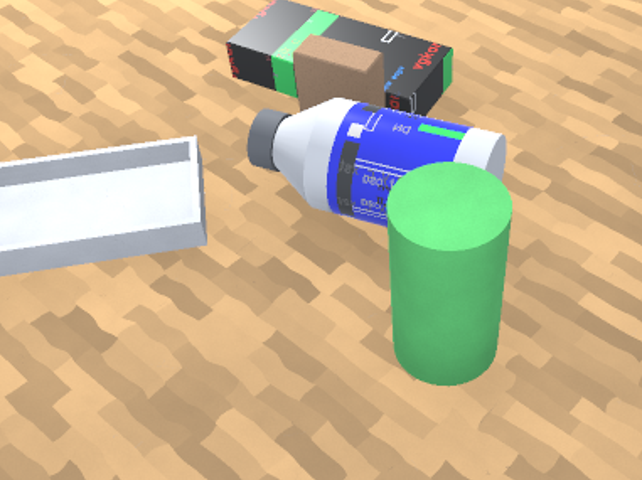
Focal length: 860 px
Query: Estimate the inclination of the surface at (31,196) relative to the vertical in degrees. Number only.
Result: 90
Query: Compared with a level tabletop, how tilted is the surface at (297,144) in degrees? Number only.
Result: 52
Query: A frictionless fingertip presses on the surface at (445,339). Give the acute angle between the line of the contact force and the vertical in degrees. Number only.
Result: 90
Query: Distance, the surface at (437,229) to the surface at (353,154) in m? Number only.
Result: 0.100
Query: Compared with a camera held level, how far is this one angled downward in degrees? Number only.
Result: 47
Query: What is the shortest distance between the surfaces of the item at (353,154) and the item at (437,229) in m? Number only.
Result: 0.019
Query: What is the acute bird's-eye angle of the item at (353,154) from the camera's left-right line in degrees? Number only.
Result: 24
